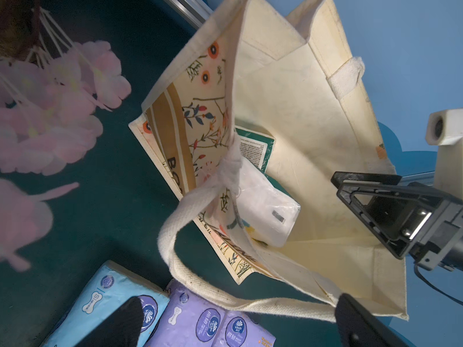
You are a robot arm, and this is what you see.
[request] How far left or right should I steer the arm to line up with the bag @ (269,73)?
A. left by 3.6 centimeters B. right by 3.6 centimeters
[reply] B
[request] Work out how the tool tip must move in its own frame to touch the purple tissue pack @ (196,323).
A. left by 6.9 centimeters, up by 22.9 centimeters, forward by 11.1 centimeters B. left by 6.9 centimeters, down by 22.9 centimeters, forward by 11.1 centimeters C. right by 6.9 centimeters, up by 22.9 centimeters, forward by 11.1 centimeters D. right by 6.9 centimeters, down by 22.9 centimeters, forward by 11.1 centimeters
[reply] B
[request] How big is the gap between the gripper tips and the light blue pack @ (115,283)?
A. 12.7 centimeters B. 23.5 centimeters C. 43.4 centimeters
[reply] B
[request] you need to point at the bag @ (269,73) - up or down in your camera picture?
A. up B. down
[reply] A
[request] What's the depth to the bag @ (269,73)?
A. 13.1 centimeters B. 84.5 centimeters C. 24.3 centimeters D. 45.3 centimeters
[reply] C
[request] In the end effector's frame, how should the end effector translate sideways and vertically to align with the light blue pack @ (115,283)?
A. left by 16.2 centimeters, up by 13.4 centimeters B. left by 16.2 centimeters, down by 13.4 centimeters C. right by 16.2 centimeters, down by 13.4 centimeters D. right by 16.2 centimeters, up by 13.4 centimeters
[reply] B
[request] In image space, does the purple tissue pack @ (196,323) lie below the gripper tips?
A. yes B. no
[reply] A
